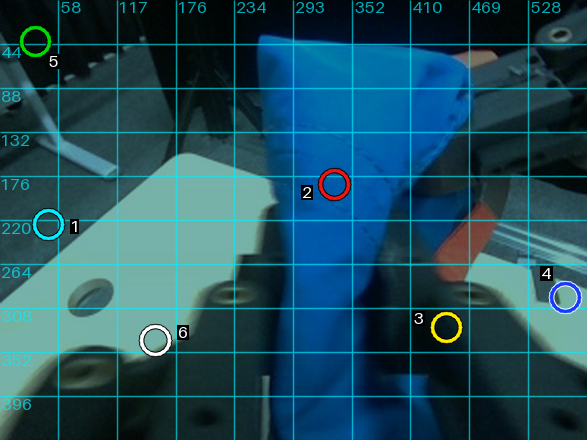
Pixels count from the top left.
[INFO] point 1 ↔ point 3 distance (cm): 160
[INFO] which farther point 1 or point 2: point 1
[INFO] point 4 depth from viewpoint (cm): 39
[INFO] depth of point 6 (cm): 39
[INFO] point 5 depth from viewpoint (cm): 191
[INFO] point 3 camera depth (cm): 7
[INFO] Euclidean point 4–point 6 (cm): 41
